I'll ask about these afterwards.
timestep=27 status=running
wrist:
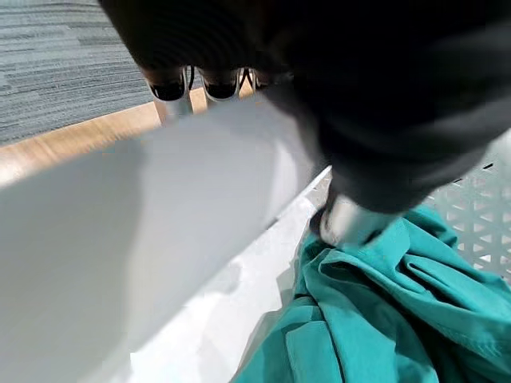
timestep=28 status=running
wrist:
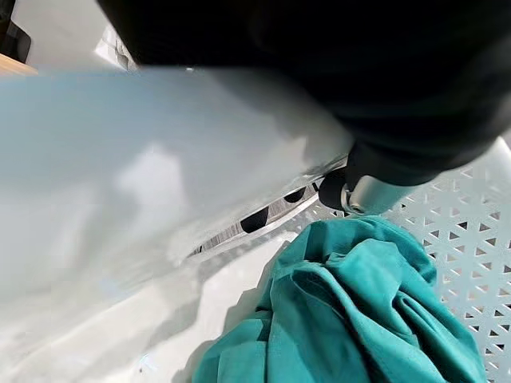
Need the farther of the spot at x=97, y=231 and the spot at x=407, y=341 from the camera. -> the spot at x=407, y=341
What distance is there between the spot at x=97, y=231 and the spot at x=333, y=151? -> about 7 cm
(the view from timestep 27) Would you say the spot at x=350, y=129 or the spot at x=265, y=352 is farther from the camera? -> the spot at x=265, y=352
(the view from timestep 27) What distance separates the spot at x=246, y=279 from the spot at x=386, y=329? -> about 11 cm
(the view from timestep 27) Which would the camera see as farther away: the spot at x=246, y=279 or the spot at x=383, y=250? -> the spot at x=246, y=279
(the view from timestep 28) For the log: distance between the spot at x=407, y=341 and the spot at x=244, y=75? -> about 13 cm
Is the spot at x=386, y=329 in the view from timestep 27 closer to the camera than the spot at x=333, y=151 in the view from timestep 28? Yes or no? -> no
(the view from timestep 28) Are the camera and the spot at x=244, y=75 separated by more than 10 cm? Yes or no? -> no
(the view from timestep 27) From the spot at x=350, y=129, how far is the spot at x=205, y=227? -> about 5 cm
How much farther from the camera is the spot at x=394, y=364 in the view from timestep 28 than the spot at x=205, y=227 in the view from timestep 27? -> 4 cm
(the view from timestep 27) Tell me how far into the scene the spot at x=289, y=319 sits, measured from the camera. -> about 14 cm
